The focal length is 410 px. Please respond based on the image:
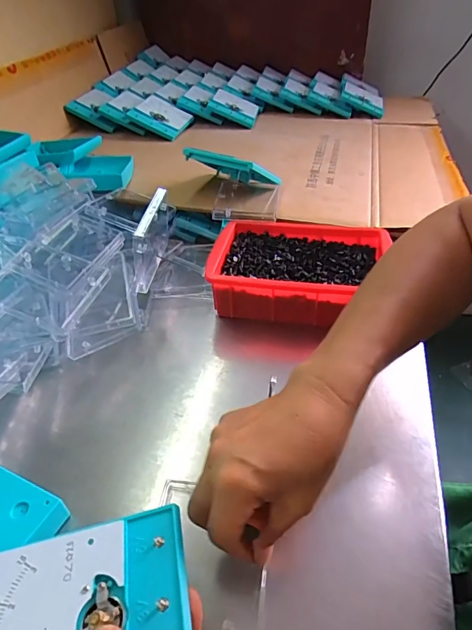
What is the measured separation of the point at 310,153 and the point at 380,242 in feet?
0.989

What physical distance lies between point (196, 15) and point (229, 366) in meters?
0.949

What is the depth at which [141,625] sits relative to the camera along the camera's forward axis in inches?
8.07

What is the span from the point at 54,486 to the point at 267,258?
1.061 feet

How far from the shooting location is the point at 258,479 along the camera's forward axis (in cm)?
23.5

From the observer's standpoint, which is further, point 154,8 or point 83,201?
point 154,8

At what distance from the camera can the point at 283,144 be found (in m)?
0.764

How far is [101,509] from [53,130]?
0.700m

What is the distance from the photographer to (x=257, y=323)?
0.476 metres

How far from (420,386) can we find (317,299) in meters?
0.131

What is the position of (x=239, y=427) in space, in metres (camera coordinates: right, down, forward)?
(0.002, 0.072, 0.266)

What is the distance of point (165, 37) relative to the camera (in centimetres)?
108.1

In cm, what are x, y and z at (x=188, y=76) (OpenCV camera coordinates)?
(-11.0, -55.5, 96.5)

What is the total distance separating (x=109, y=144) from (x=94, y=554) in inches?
26.74

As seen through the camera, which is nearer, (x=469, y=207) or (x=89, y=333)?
(x=469, y=207)

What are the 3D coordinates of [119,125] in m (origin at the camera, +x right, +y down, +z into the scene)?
(-0.216, -0.352, 0.771)

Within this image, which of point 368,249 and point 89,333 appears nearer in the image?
point 89,333

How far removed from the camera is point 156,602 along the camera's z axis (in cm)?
21.2

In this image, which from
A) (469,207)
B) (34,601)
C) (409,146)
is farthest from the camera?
(409,146)

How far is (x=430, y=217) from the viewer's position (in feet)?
1.132

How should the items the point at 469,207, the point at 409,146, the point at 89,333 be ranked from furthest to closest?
the point at 409,146 > the point at 89,333 > the point at 469,207

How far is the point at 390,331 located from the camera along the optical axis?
0.283 metres

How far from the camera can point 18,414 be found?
1.289 feet
